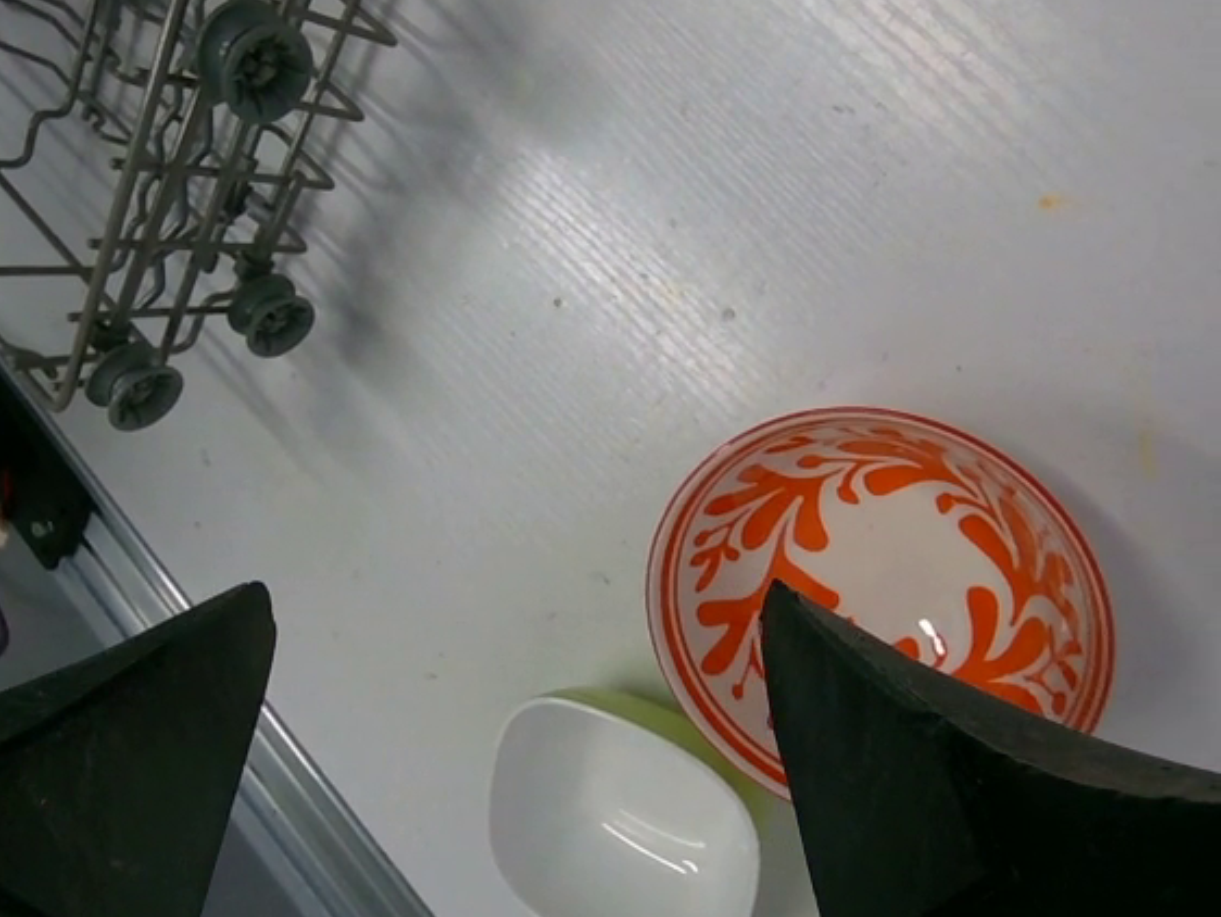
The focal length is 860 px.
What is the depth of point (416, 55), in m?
0.31
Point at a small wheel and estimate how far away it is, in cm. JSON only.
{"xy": [253, 53], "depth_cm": 23.7}
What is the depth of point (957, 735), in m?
0.08
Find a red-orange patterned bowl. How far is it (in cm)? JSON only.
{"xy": [885, 513], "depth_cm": 25.0}
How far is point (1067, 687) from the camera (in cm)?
20.3
